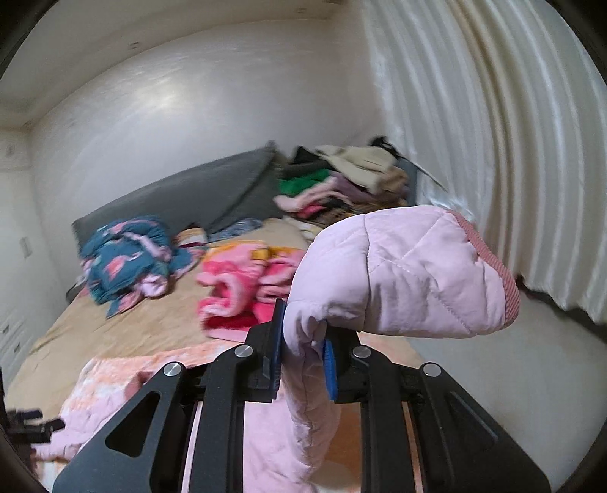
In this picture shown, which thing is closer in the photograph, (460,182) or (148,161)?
(460,182)

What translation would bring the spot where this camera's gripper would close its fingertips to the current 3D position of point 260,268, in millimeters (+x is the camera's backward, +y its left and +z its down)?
(-604, 136, 24)

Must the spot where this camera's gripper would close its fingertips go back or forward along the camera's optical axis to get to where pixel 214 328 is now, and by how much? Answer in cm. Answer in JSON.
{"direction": "forward", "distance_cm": 50.7}

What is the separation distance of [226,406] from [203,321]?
2.182ft

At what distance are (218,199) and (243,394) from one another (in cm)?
190.8

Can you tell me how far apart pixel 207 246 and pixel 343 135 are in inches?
63.88

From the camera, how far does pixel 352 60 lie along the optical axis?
67.90 inches

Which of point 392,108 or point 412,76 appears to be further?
point 392,108

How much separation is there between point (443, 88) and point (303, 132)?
4.430 feet

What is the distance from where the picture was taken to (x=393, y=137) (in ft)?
4.951

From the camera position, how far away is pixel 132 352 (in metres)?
0.584

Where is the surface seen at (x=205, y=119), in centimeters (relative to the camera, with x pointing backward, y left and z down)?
(-175.7, 88.7, -118.8)

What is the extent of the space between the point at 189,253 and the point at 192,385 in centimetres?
140.1

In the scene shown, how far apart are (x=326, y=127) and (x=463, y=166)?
1365 mm

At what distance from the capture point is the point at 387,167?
1439 millimetres

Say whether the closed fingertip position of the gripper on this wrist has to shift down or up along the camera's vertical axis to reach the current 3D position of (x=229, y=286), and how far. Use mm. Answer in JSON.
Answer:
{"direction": "down", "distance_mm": 65}

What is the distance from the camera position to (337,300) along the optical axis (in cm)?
9.2

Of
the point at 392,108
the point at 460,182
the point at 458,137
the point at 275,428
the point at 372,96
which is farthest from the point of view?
the point at 372,96

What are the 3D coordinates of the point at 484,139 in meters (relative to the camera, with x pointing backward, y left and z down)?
(-0.815, -0.931, -0.562)

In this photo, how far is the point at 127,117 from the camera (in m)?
1.507

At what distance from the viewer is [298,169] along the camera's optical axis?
1565 mm

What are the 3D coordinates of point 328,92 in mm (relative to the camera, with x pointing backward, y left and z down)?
(-1952, -260, -1579)

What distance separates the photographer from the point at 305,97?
191.8 cm

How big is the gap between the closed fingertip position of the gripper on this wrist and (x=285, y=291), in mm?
519

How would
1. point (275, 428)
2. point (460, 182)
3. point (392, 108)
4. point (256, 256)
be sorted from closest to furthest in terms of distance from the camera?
point (275, 428) < point (256, 256) < point (460, 182) < point (392, 108)

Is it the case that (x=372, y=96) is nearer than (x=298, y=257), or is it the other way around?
(x=298, y=257)

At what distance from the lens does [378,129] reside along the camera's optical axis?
1.683 m
